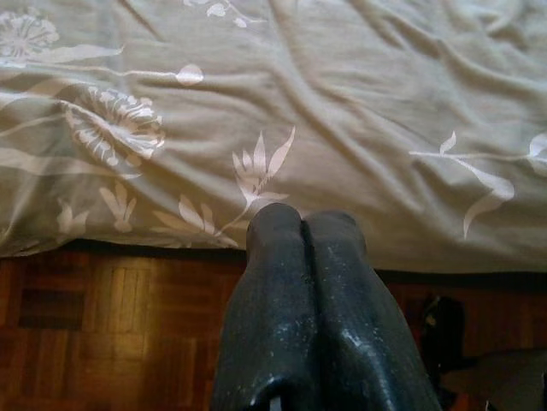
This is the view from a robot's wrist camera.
Relative to the camera, the spot at pixel (118,164) is deeper than the spot at pixel (332,278) by 0.217 m.
The Euclidean distance from the spot at pixel (334,71) to the spot at pixel (470,104) measures 0.116 m.
The camera is separated from the spot at pixel (470,104) by 0.283 m.
The spot at pixel (207,82) has a depth from the camera of 0.285 m.
Relative to the camera, the spot at pixel (334,71) sits at a depth of 0.287 m.
In camera coordinates, the spot at pixel (407,213) has a depth of 0.284 m.
The spot at pixel (428,254) has a depth from the camera of 0.311 m.
